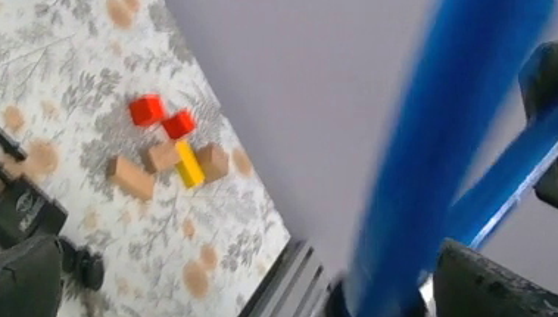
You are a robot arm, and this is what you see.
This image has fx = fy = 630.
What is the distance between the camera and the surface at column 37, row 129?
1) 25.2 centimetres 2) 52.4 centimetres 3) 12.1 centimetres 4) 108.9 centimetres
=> 2
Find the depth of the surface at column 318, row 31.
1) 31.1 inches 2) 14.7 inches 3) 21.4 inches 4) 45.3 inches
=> 1
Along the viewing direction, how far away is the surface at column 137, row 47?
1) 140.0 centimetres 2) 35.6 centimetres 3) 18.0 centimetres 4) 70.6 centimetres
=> 4
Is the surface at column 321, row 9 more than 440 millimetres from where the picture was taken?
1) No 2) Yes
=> 2
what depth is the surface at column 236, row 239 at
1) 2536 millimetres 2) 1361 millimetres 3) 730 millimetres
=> 3
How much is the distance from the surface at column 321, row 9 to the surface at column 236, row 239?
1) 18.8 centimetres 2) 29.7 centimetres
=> 2
